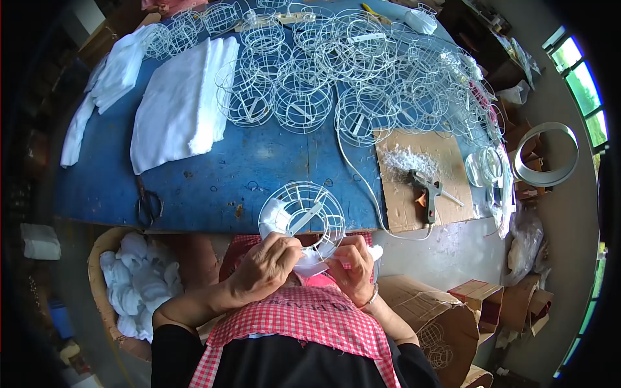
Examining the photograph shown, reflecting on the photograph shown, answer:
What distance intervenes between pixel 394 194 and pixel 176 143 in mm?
532

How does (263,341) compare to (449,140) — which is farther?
(449,140)

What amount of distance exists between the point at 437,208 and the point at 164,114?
754 mm

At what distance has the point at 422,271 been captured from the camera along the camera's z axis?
1.066 m

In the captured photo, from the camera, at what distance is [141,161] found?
1.222 feet

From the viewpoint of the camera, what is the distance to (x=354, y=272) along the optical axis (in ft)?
0.869

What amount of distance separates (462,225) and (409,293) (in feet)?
2.778

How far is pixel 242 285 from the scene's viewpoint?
0.783ft

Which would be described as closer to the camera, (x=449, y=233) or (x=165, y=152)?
(x=165, y=152)

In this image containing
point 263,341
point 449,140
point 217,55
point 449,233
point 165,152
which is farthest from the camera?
point 449,233

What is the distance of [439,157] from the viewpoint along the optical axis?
1.542 ft

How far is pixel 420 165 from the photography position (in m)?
0.459

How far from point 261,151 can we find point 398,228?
14.42 inches

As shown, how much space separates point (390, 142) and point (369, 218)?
0.205 meters

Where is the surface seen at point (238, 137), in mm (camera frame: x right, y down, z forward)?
(-173, -147, 455)

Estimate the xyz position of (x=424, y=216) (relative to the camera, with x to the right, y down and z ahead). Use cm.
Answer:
(28.7, 4.8, 43.1)

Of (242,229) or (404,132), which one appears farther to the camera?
(404,132)

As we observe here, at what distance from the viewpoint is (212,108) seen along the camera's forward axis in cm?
42.1

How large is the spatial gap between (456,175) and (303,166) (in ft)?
1.455

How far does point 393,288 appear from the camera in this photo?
760 mm

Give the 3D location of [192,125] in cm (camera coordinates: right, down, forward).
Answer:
(-26.5, -16.4, 38.1)

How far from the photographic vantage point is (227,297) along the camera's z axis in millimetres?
241

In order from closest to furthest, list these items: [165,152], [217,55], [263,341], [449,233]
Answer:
1. [263,341]
2. [165,152]
3. [217,55]
4. [449,233]
